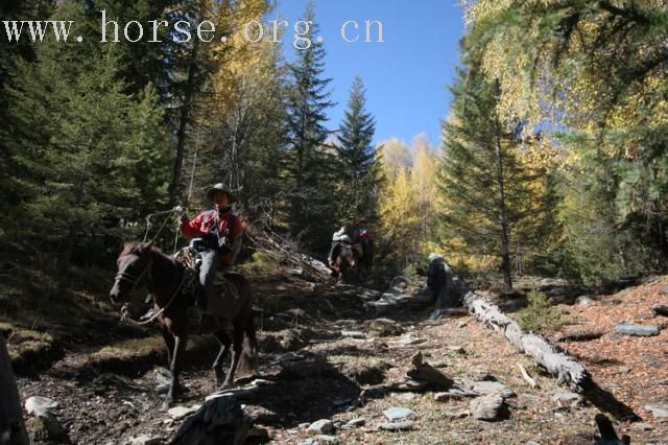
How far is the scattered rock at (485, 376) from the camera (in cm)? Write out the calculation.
Edges: (473, 379), (497, 379)
Physical size ≈ 36.9 cm
Size in pixels = 497 - 473 = 24 px
Focal length ≈ 440 px
Depth = focal length · physical size / size in pixels = 440 · 36.9 / 24 = 676.5 cm
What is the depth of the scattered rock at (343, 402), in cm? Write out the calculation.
Edges: (332, 404), (351, 401)
Physical size ≈ 25.9 cm
Size in pixels = √((351 - 332)² + (404 - 401)²) = 19 px
Depth = focal length · physical size / size in pixels = 440 · 25.9 / 19 = 599.8 cm
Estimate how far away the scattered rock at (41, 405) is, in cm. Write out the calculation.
Edges: (24, 401), (56, 408)
Physical size ≈ 38.3 cm
Size in pixels = √((56 - 24)² + (408 - 401)²) = 33 px
Depth = focal length · physical size / size in pixels = 440 · 38.3 / 33 = 510.7 cm
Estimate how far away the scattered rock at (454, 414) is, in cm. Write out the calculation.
Edges: (441, 415), (470, 413)
Physical size ≈ 34.7 cm
Size in pixels = √((470 - 441)² + (415 - 413)²) = 29 px
Depth = focal length · physical size / size in pixels = 440 · 34.7 / 29 = 526.5 cm
